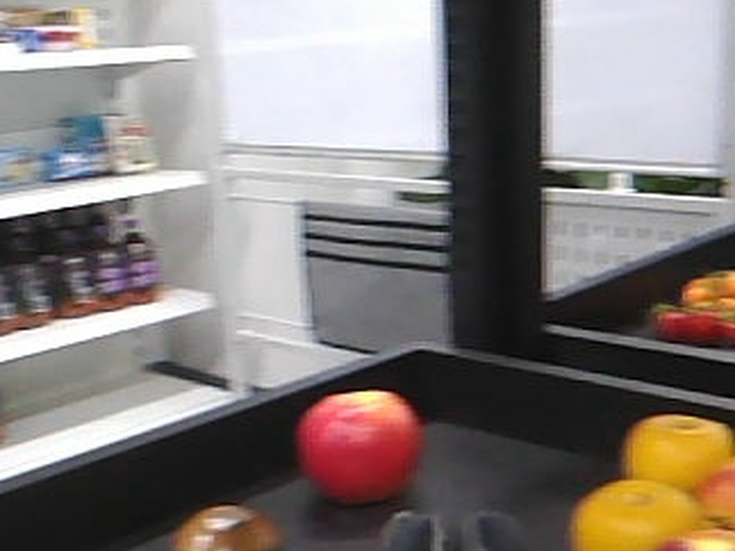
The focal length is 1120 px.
the apples seen at [362, 442]/the spot at pixel [62, 319] closer to camera = The apples seen at [362, 442]
camera-to-spot at pixel [53, 110] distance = 2.9 m
range to the spot at pixel [351, 153] = 2.2 m
greater camera distance (the spot at pixel [203, 165], the spot at pixel [697, 540]) = The spot at pixel [203, 165]
